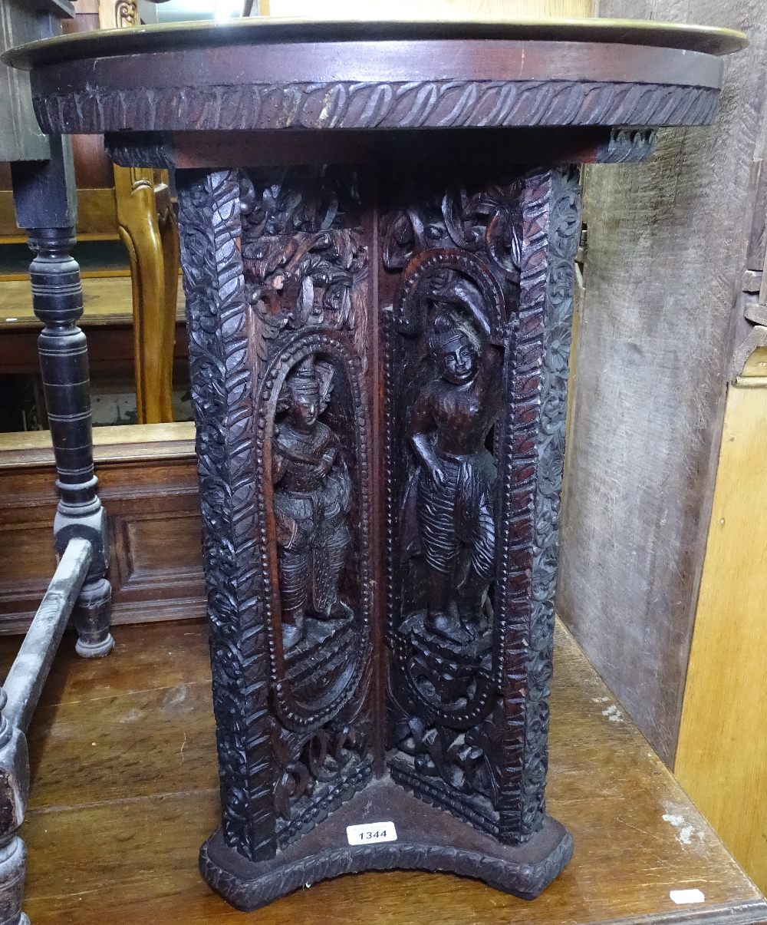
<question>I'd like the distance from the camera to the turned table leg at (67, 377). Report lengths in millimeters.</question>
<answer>around 1174 millimeters</answer>
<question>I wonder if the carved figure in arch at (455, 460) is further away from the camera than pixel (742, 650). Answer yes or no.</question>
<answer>no</answer>
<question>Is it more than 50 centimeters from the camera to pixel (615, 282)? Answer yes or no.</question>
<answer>yes</answer>
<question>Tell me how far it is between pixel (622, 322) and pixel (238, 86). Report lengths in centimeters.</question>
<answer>around 49.8 centimeters</answer>
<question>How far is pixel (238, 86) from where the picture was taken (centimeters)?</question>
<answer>around 73.8 centimeters</answer>
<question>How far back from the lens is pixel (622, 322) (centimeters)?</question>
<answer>around 114.3 centimeters</answer>
